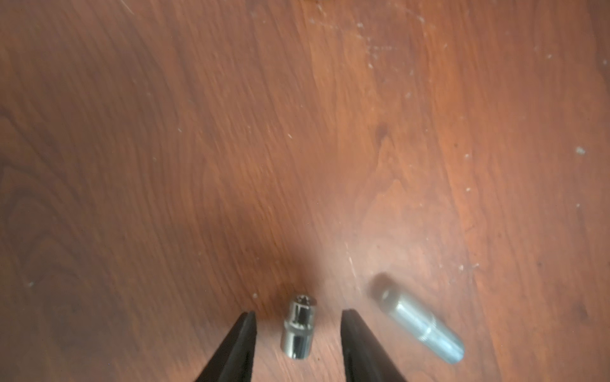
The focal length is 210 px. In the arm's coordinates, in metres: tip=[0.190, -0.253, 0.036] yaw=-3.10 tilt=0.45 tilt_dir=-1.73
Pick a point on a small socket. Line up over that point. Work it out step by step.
Small socket: at (297, 335)
Going straight down, the gripper lands at: (296, 287)
Gap right in the picture ≈ -0.001 m
Gap up in the picture ≈ -0.018 m
Picture right, in the arm's axes = (cos(yaw), sin(yaw)) = (cos(-3.10), sin(-3.10)) = (-0.999, -0.042)
Picture up, in the arm's axes = (-sin(yaw), cos(yaw)) = (0.042, -0.999)
Move = gap right × picture right + gap up × picture up = -0.001 × (-0.999, -0.042) + (-0.018) × (0.042, -0.999) = (0.000, 0.018) m
Goal = tip + move = (0.190, -0.253) + (0.000, 0.018) = (0.190, -0.235) m
Distance to move = √(0.000² + 0.018²) = 0.018 m
Lined up to begin with (within 0.02 m)? 0.018 < 0.02, so yes
